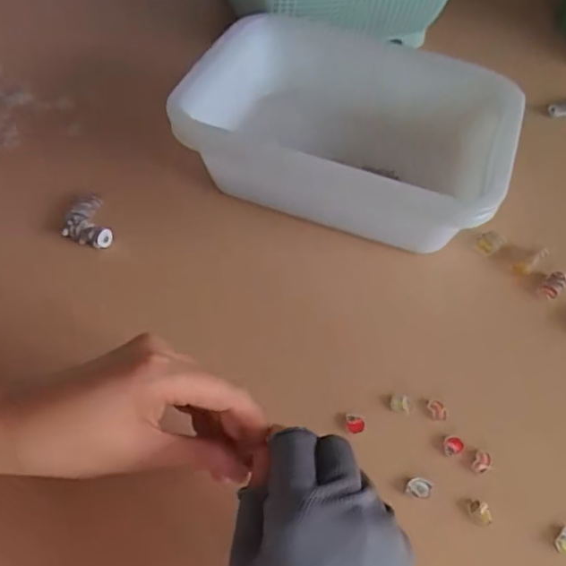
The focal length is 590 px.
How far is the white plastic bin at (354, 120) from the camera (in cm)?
49.4
